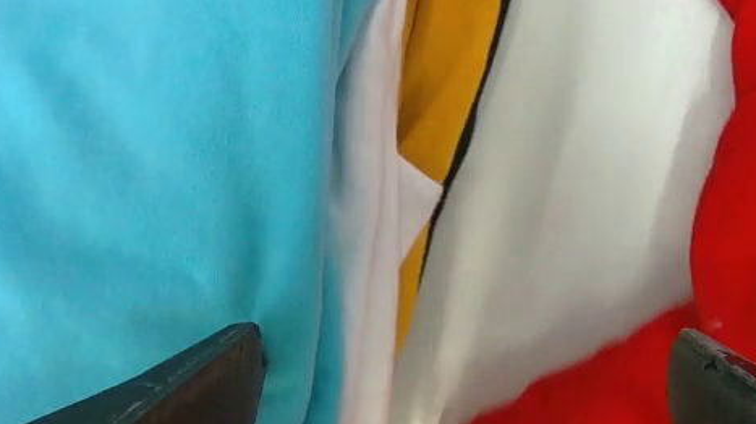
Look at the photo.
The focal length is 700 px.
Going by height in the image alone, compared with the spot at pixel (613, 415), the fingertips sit higher.
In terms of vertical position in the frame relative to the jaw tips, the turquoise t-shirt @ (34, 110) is further up.
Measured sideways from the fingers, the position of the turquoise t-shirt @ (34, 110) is 9.0cm to the left.
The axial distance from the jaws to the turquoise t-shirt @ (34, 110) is 3.8cm.
